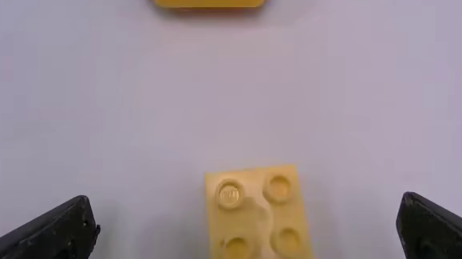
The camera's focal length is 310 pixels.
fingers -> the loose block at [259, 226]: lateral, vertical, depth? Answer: In the tool frame, the loose block at [259, 226] is offset from the fingertips by 4mm to the right, 6mm down and 0mm forward.
